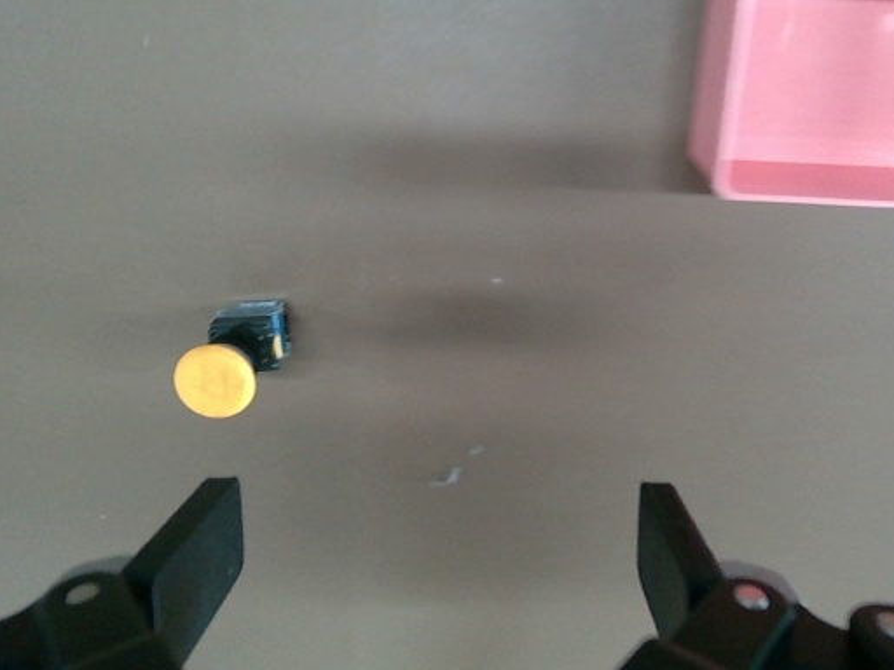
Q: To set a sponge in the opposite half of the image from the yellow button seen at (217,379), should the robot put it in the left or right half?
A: Right.
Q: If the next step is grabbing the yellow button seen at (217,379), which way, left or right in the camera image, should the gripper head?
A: Left.
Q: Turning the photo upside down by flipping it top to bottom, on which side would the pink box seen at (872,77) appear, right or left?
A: Right.
